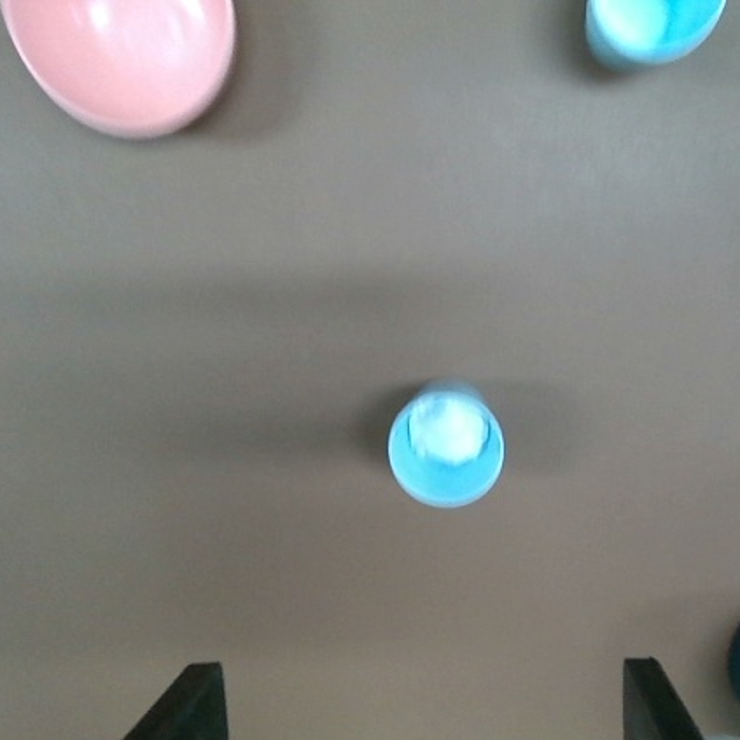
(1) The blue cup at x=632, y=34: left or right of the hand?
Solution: right
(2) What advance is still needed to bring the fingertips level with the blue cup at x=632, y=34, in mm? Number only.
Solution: 303
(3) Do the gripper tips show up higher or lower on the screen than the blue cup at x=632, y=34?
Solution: lower
